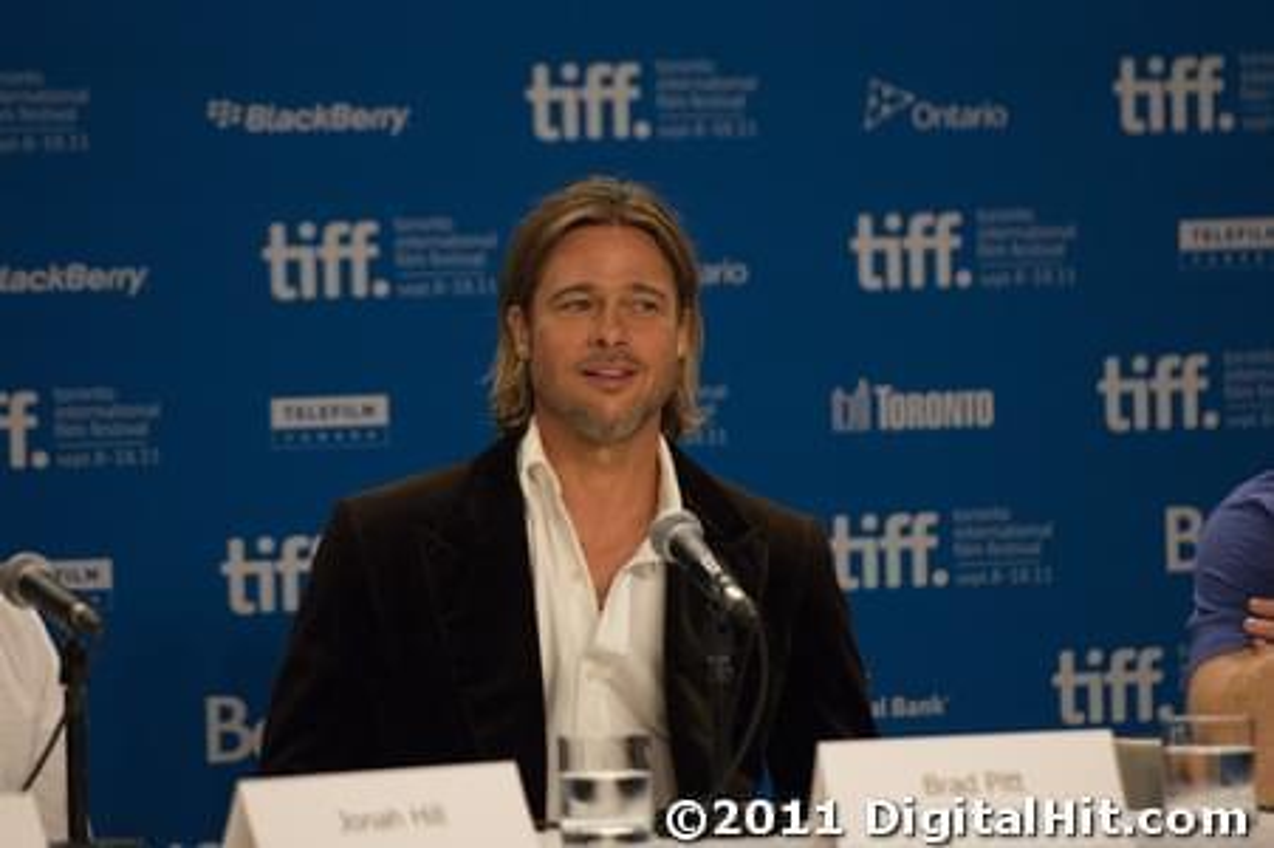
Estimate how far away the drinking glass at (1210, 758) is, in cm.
484.6
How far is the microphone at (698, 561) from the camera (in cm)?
561.0
